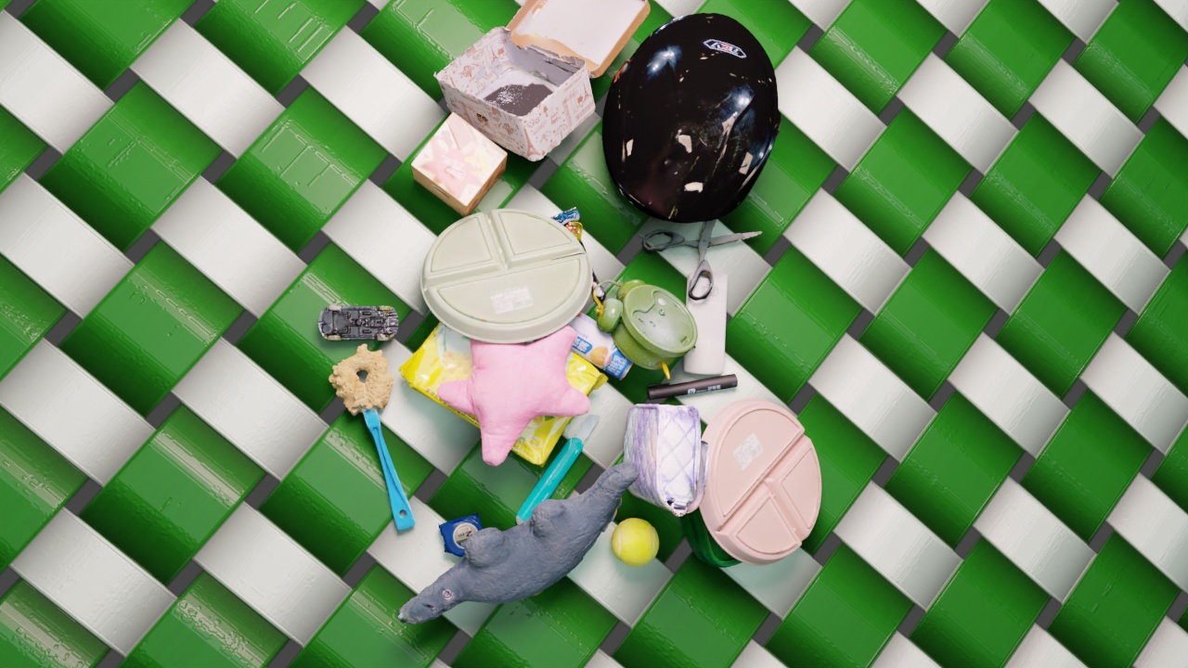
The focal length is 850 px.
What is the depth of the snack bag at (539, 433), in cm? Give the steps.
Edges: (431, 332), (570, 421)
Physical size parallel to the image plane ≈ 22.5 cm
Apparent size = √((570 - 431)² + (421 - 332)²) = 165 px
Distance from the camera = focal length × physical size / apparent size = 850 × 22.5 / 165 = 115.9 cm
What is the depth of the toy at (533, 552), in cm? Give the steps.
Edges: (398, 611), (618, 506)
Physical size parallel to the image plane ≈ 31.9 cm
Apparent size = √((618 - 398)² + (611 - 506)²) = 244 px
Distance from the camera = focal length × physical size / apparent size = 850 × 31.9 / 244 = 111.1 cm
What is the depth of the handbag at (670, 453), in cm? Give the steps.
Edges: (679, 405), (679, 517)
Physical size parallel to the image plane ≈ 14.6 cm
Apparent size = 517 - 405 = 112 px
Distance from the camera = focal length × physical size / apparent size = 850 × 14.6 / 112 = 110.8 cm
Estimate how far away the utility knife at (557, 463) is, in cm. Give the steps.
Edges: (591, 413), (524, 521)
Physical size parallel to the image plane ≈ 17.7 cm
Apparent size = √((591 - 524)² + (521 - 413)²) = 127 px
Distance from the camera = focal length × physical size / apparent size = 850 × 17.7 / 127 = 118.5 cm
